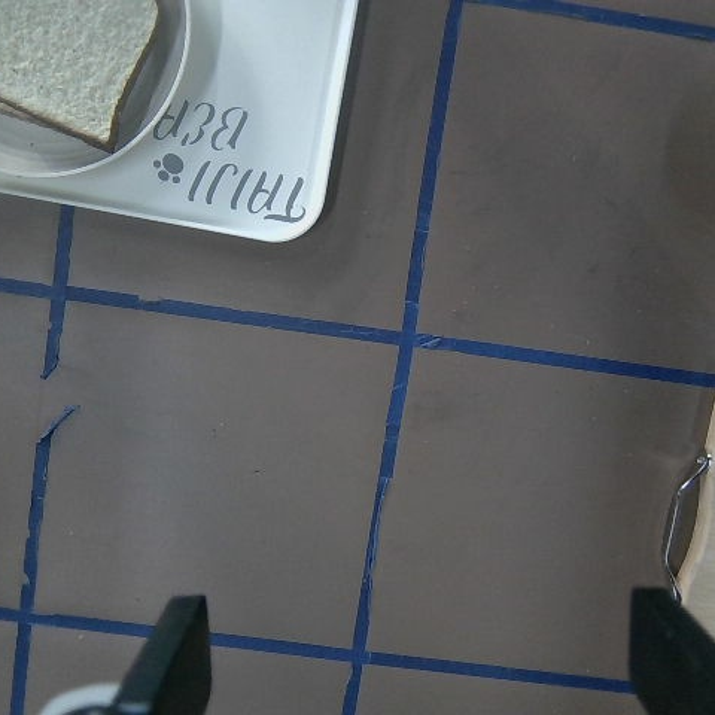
Input: How far must the end effector move forward until its tips are level with the bread at (60, 60)? [mm] Answer in JSON.
Output: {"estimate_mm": 293}
Input: side-to-side offset of the bread at (60, 60) from fingertips
[mm] Answer in JSON. Count right as positive.
Output: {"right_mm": -201}
